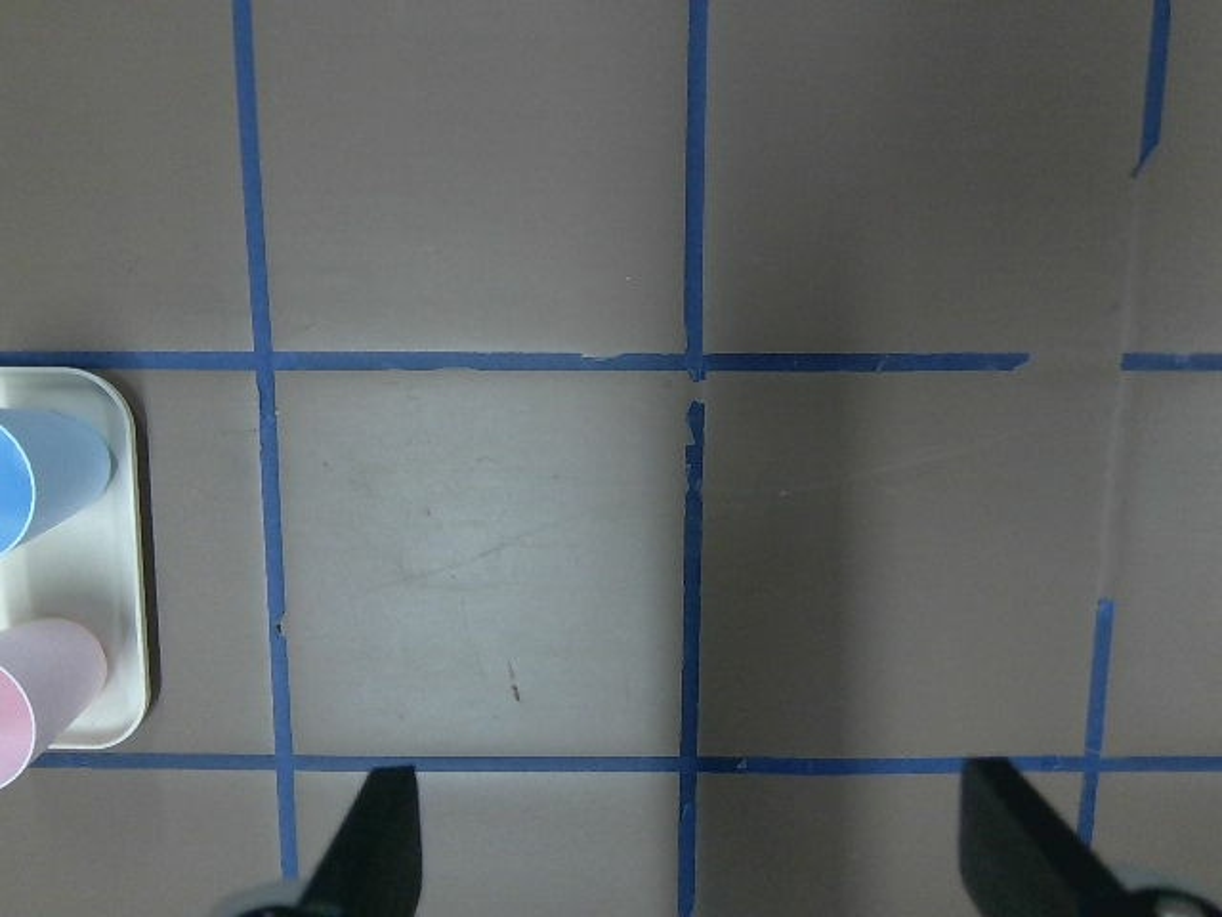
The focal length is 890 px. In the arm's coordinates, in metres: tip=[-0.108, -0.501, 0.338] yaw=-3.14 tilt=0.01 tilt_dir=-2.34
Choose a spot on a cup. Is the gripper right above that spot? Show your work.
Cup: at (52, 663)
Spot straight below the gripper: (639, 497)
Gap right in the image ≈ -0.312 m
Gap up in the image ≈ -0.075 m
Image right, in the arm's axes = (cos(yaw), sin(yaw)) = (cos(-3.14), sin(-3.14)) = (-1.000, -0.002)
Image up, in the arm's axes = (-sin(yaw), cos(yaw)) = (0.002, -1.000)
Move = gap right × image right + gap up × image up = -0.312 × (-1.000, -0.002) + (-0.075) × (0.002, -1.000) = (0.312, 0.076) m
Target = tip + move = (-0.108, -0.501) + (0.312, 0.076) = (0.204, -0.425) m
Length of the move = √(0.312² + 0.076²) = 0.321 m
Lined up (within 0.02 m)? 0.321 ≥ 0.02, so no
